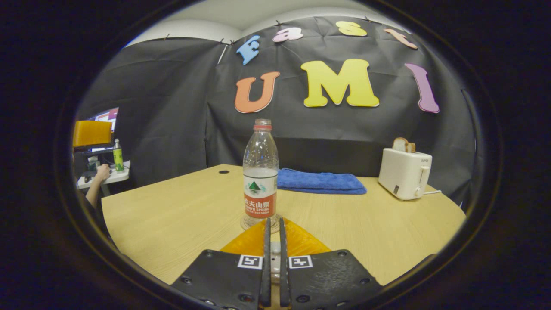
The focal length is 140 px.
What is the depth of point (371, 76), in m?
0.389
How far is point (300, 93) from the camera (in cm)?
61.2
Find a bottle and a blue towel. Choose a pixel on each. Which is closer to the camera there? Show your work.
Bottle: at (261, 160), depth ≈ 22.6 cm
Blue towel: at (322, 183), depth ≈ 45.6 cm
Depths: 22.6 < 45.6
Answer: bottle
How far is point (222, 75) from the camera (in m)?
0.742
